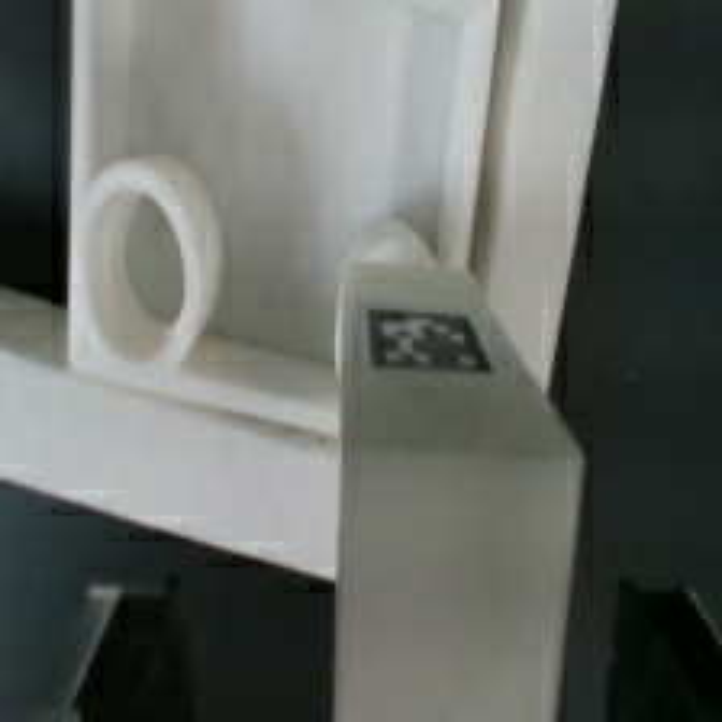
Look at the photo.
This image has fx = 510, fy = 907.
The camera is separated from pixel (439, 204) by 162 mm.
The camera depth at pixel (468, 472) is 67 mm.
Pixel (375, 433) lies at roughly 69 mm from the camera.
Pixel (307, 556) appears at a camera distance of 148 mm.
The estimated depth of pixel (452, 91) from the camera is 158 mm.
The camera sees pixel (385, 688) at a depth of 72 mm.
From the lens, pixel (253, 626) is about 182 mm away.
